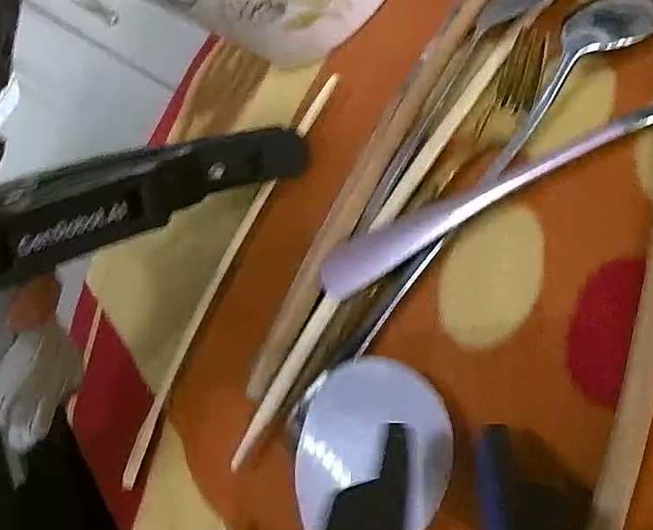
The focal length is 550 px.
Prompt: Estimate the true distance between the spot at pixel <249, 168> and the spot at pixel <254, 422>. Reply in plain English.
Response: The Euclidean distance from the spot at pixel <249, 168> to the spot at pixel <254, 422> measures 89 mm.

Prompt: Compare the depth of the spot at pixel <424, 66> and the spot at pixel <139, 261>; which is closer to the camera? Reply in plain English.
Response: The nearer to the camera, of the spot at pixel <424, 66> and the spot at pixel <139, 261>, is the spot at pixel <424, 66>.

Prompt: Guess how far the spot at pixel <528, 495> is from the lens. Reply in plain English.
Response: The distance from the camera to the spot at pixel <528, 495> comes out to 89 mm.

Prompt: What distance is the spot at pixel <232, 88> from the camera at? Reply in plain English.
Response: The distance between the lens and the spot at pixel <232, 88> is 306 mm.

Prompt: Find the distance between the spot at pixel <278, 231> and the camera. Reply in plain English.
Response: The spot at pixel <278, 231> is at a depth of 216 mm.

